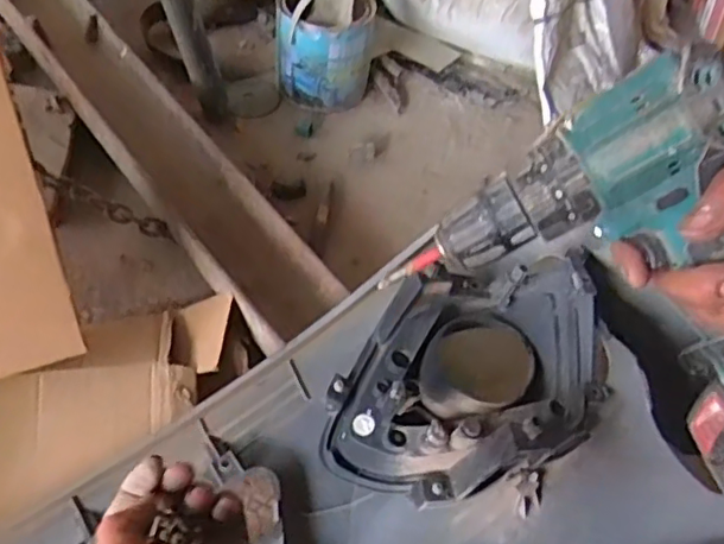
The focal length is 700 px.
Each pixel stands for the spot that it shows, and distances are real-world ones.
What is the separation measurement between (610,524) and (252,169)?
0.722 metres

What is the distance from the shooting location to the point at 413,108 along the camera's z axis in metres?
1.196

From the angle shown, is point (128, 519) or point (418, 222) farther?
point (418, 222)

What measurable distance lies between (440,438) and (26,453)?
1.466ft

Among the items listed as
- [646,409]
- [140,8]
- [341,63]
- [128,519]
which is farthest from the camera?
[140,8]

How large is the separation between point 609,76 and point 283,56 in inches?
22.67

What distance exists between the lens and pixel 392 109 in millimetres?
1207

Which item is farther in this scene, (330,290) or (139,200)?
(139,200)

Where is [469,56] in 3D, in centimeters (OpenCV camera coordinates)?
(19.8, -39.7, 129.0)

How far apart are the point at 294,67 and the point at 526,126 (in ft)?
1.339

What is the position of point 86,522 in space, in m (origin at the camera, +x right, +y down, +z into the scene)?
(-0.270, 0.245, 0.685)

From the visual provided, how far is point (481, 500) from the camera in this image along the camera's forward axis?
2.161 feet

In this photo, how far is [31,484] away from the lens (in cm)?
73.7

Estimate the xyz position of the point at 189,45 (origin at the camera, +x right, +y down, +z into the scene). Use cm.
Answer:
(-26.8, -35.0, 108.3)

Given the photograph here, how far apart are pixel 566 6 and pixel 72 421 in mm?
943

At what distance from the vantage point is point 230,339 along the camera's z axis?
2.793 feet

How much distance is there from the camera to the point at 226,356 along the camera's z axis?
0.855 metres

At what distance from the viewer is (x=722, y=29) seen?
124.9cm

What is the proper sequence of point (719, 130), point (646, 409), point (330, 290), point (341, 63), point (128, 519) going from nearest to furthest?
1. point (719, 130)
2. point (128, 519)
3. point (646, 409)
4. point (330, 290)
5. point (341, 63)

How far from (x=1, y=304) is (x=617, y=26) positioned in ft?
3.500

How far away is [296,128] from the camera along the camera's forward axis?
1.142 metres

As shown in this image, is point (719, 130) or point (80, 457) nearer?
point (719, 130)

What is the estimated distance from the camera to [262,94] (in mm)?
1193
